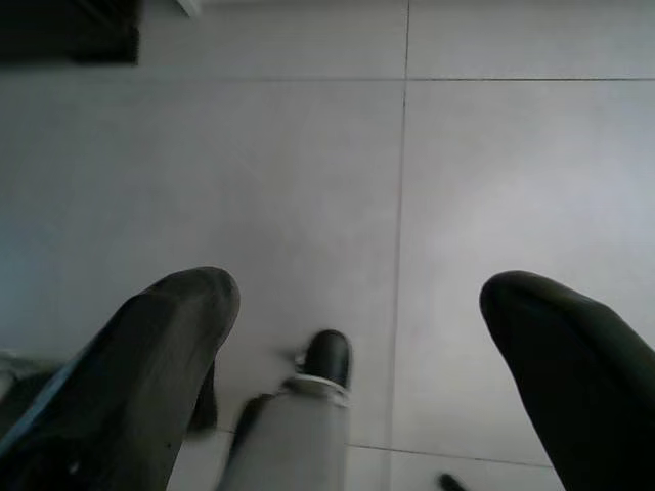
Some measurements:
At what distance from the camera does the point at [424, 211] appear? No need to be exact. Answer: The point at [424, 211] lies at roughly 62 cm from the camera.
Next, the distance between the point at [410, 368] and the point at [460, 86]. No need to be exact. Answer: The 3D distance between the point at [410, 368] and the point at [460, 86] comes to 43 cm.
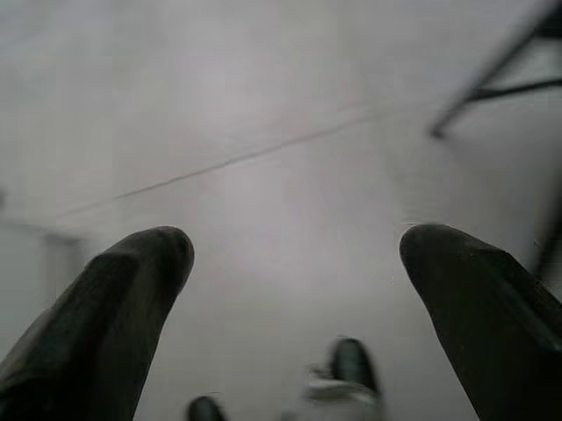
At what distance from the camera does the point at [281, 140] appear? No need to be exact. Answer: The point at [281, 140] lies at roughly 74 cm from the camera.
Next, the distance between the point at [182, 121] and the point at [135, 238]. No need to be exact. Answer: The 3D distance between the point at [182, 121] and the point at [135, 238] comes to 78 cm.
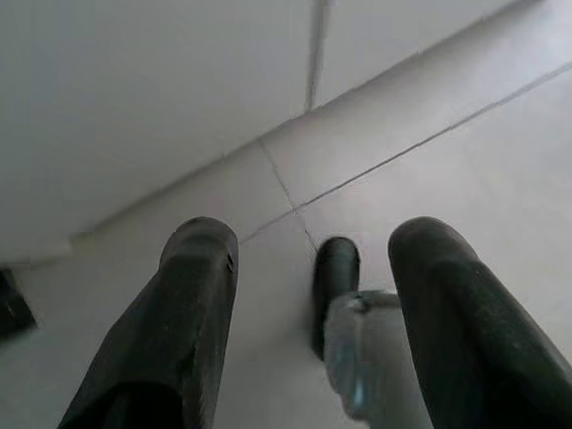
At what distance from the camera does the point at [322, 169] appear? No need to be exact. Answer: The point at [322, 169] lies at roughly 65 cm from the camera.
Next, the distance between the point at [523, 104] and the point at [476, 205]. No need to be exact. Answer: The 3D distance between the point at [523, 104] and the point at [476, 205] comes to 17 cm.
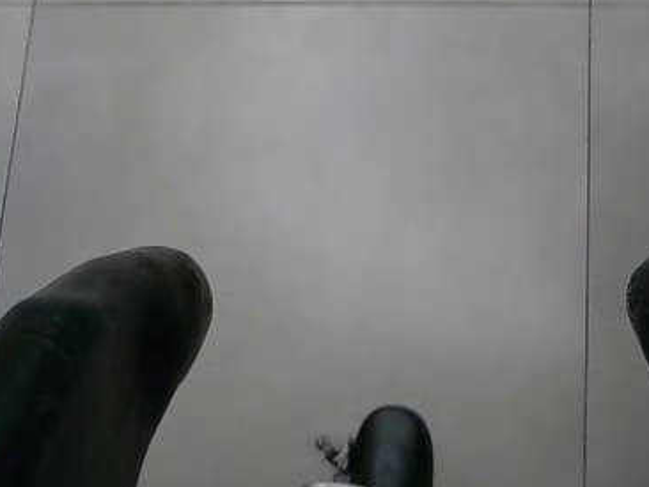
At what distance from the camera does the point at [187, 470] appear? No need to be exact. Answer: The point at [187, 470] lies at roughly 68 cm from the camera.
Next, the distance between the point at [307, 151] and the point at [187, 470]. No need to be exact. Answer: The 3D distance between the point at [307, 151] and the point at [187, 470] comes to 32 cm.
